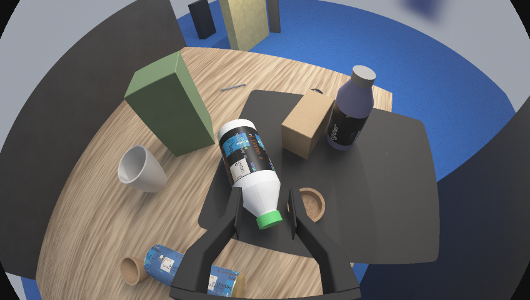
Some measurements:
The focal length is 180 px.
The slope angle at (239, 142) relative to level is 2 deg.
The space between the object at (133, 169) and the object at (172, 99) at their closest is 2.6 cm.
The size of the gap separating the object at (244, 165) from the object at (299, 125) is 3.1 cm.
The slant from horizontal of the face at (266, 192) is 38 deg.
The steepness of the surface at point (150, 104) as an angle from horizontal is 90 deg.
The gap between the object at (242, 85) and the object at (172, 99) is 8.1 cm.
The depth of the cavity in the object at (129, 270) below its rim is 2.8 cm.
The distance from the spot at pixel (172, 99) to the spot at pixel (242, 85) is 20.9 cm.
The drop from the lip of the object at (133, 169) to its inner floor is 7.3 cm.
